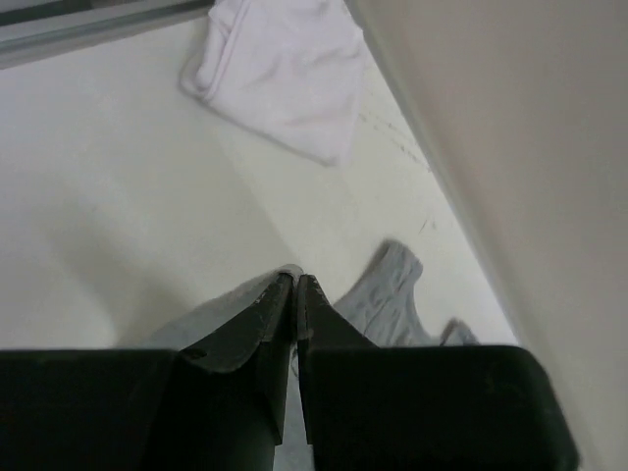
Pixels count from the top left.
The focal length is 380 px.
* **line length the spot at pixel (256, 450) to the spot at pixel (53, 267) (inches):** 9.3
* **the small white cloth distance from lens (inches):** 13.8
* **the spot at pixel (444, 198) observed depth (inches):** 19.3
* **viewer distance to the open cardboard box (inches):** No open cardboard box visible
